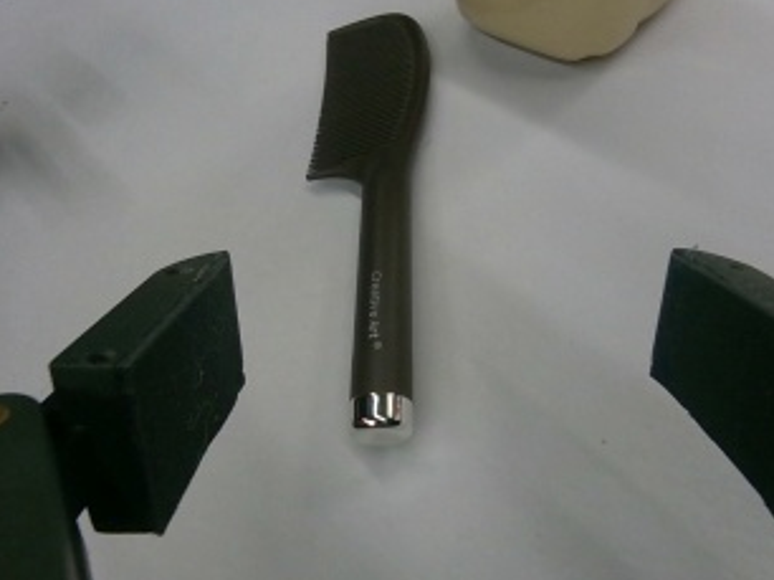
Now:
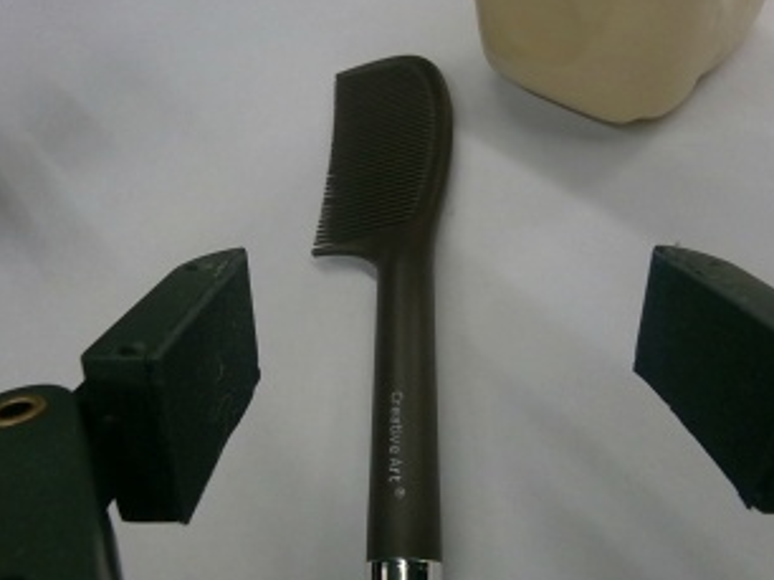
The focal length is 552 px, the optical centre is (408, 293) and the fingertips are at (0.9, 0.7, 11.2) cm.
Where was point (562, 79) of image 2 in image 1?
[522, 23]
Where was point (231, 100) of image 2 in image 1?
[234, 59]
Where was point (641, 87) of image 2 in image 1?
[589, 26]
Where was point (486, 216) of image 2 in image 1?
[458, 143]
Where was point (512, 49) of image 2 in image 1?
out of view
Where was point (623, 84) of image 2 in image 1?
[572, 23]
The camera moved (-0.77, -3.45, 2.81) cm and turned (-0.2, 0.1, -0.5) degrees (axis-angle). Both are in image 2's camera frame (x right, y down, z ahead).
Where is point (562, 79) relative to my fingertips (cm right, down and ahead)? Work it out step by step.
In image 1: (522, 23)
Lens distortion: small
With the camera's turn undone = (522, 23) rotated by (0.2, -0.1, 0.5) degrees = (524, 22)
Parallax in y = 22 - 79 = -57 px
Pixels from centre = 22 - 293 = -271 px
Depth = (focal length * move down - pixels from centre * move ahead) / parallax = (552 * (-3.45) - (-271) * 2.81) / (-57) = (-1904.4 - (-761.51)) / (-57) = -1142.89 / (-57) = 20.1 cm
Right of the camera = (x - centre x) * depth / focal length = (562 - 408) * 20.1 / 552 = 5.6 cm
Down from the camera = (y - centre y) * depth / focal length = (79 - 293) * 20.1 / 552 = -7.8 cm
Offset = (right, down, depth) - fingertips = (5.6, -7.8, 20.1) - (0.9, 0.7, 11.2) = (4.7, -8.5, 8.9) cm
Between the fingers? no
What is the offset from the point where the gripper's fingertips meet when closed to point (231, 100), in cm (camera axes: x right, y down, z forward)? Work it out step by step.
In image 1: (234, 59)
Lens distortion: small
With the camera's turn undone = (234, 59) rotated by (0.2, -0.1, 0.5) degrees = (235, 55)
Parallax in y = 55 - 100 = -45 px
Pixels from centre = 55 - 293 = -238 px
Depth = (focal length * move down - pixels from centre * move ahead) / parallax = (552 * (-3.45) - (-238) * 2.81) / (-45) = (-1904.4 - (-668.78)) / (-45) = -1235.62 / (-45) = 27.5 cm
Right of the camera = (x - centre x) * depth / focal length = (231 - 408) * 27.5 / 552 = -8.8 cm
Down from the camera = (y - centre y) * depth / focal length = (100 - 293) * 27.5 / 552 = -9.6 cm
Offset = (right, down, depth) - fingertips = (-8.8, -9.6, 27.5) - (0.9, 0.7, 11.2) = (-9.7, -10.3, 16.3) cm
Between the fingers? no
